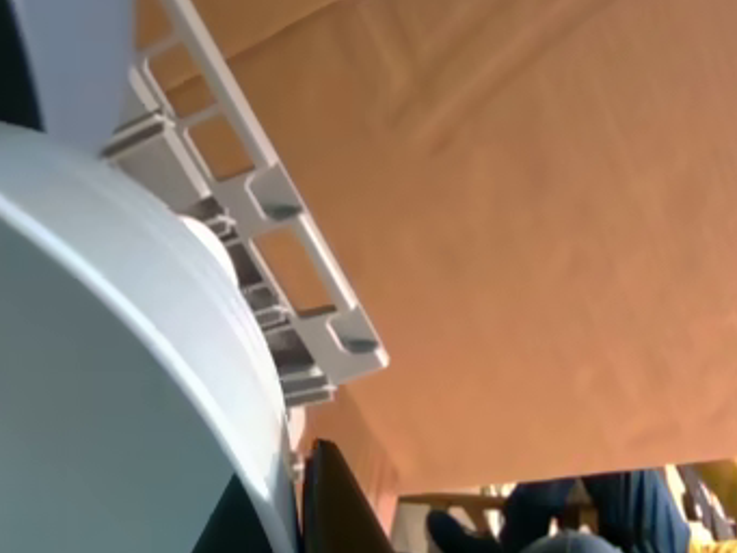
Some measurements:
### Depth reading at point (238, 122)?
Approx. 0.356m

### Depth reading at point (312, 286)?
Approx. 0.432m

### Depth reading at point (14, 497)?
Approx. 0.138m

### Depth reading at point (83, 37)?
Approx. 0.127m

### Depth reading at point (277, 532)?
Approx. 0.069m

